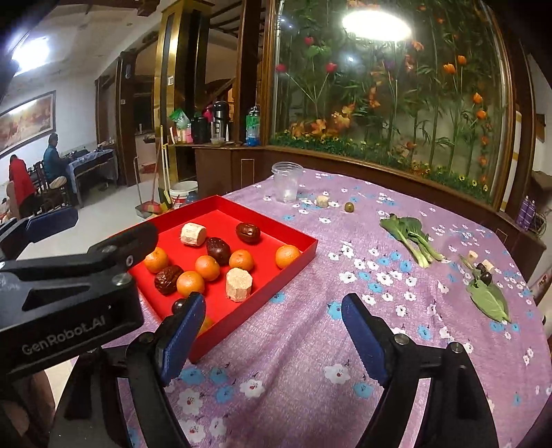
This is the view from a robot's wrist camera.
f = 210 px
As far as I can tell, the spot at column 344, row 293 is 0.9 feet from the camera.
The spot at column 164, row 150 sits 6.0 feet from the camera.
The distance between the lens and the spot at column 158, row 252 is 0.8 feet.
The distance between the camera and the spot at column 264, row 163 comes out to 5.1 feet.
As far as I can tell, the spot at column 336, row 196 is 1.8 feet from the camera.
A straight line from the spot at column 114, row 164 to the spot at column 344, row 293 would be 13.3 feet long.
